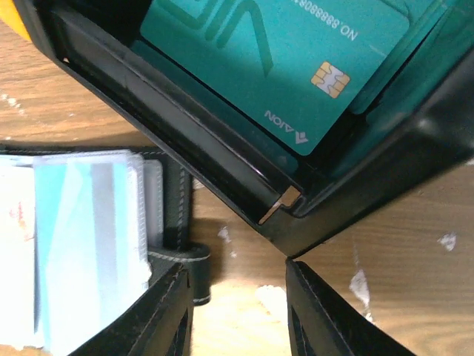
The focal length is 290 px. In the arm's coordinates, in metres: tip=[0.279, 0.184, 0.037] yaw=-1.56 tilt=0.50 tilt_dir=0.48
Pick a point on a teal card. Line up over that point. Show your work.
Teal card: at (290, 61)
Spot straight below the gripper: (255, 255)
Offset right in the picture ≈ 0.017 m
Offset up in the picture ≈ 0.070 m
Picture right, in the arm's axes = (cos(yaw), sin(yaw)) = (cos(-1.56), sin(-1.56)) = (0.011, -1.000)
Picture up, in the arm's axes = (-sin(yaw), cos(yaw)) = (1.000, 0.011)
Move = offset right × picture right + offset up × picture up = 0.017 × (0.011, -1.000) + 0.070 × (1.000, 0.011) = (0.070, -0.016) m
Target = tip + move = (0.279, 0.184) + (0.070, -0.016) = (0.349, 0.168) m
Distance to move = √(0.070² + (-0.016)²) = 0.072 m
Lined up before the move (within 0.02 m)? 0.072 ≥ 0.02, so no
